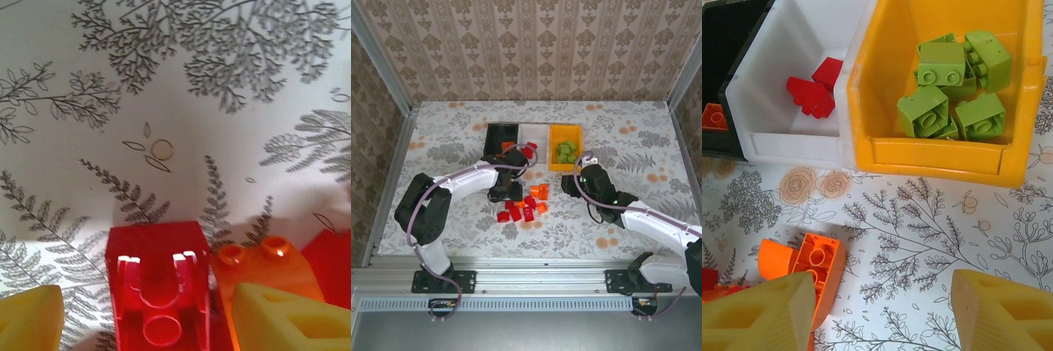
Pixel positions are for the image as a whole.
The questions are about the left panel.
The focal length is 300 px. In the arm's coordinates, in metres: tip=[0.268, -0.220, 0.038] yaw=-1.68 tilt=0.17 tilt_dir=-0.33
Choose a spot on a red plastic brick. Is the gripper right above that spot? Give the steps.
Red plastic brick: at (159, 303)
Spot straight below the gripper: (147, 289)
Gap right in the image ≈ 0.004 m
Gap up in the image ≈ -0.005 m
Image right, in the arm's axes = (cos(yaw), sin(yaw)) = (cos(-1.68), sin(-1.68)) = (-0.109, -0.994)
Image up, in the arm's axes = (-sin(yaw), cos(yaw)) = (0.994, -0.109)
Move = gap right × image right + gap up × image up = 0.004 × (-0.109, -0.994) + (-0.005) × (0.994, -0.109) = (-0.005, -0.003) m
Goal = tip + move = (0.268, -0.220) + (-0.005, -0.003) = (0.263, -0.223) m
Distance to move = √((-0.005)² + (-0.003)²) = 0.006 m
Lined up (within 0.02 m)? 0.006 < 0.02, so yes
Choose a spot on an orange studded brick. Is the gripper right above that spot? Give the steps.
Orange studded brick: at (264, 268)
Spot straight below the gripper: (147, 289)
Gap right in the image ≈ 0.040 m
Gap up in the image ≈ 0.003 m
Image right, in the arm's axes = (cos(yaw), sin(yaw)) = (cos(-1.68), sin(-1.68)) = (-0.109, -0.994)
Image up, in the arm's axes = (-sin(yaw), cos(yaw)) = (0.994, -0.109)
Move = gap right × image right + gap up × image up = 0.040 × (-0.109, -0.994) + 0.003 × (0.994, -0.109) = (-0.001, -0.040) m
Goal = tip + move = (0.268, -0.220) + (-0.001, -0.040) = (0.267, -0.260) m
Distance to move = √((-0.001)² + (-0.040)²) = 0.040 m
Lined up (within 0.02 m)? 0.040 ≥ 0.02, so no
